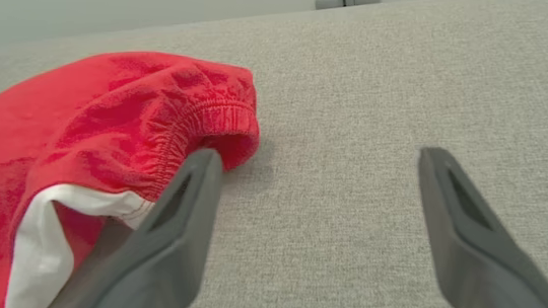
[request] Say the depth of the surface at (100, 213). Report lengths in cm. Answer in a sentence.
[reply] Seen from the camera, the surface at (100, 213) lies at a depth of 22.0cm.
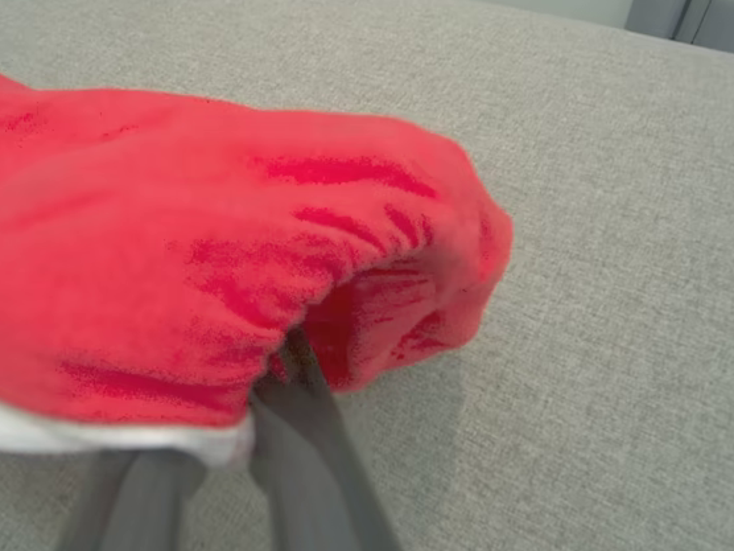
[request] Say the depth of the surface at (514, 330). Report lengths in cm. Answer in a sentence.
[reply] Seen from the camera, the surface at (514, 330) lies at a depth of 25.1cm.
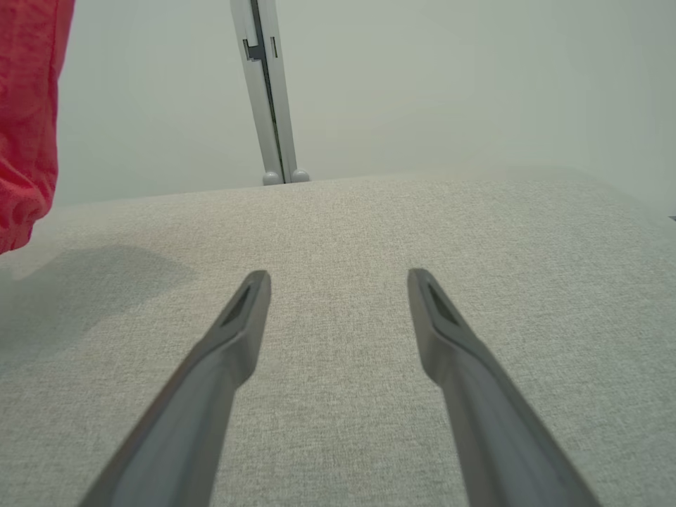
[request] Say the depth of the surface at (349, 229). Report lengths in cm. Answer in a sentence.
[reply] Seen from the camera, the surface at (349, 229) lies at a depth of 32.9cm.
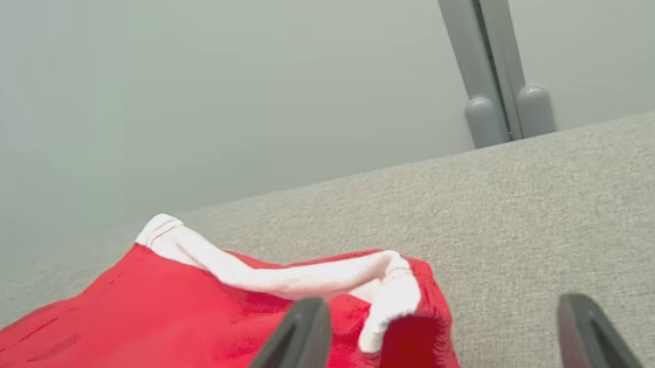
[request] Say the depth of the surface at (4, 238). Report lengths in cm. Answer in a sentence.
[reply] Seen from the camera, the surface at (4, 238) lies at a depth of 114.3cm.
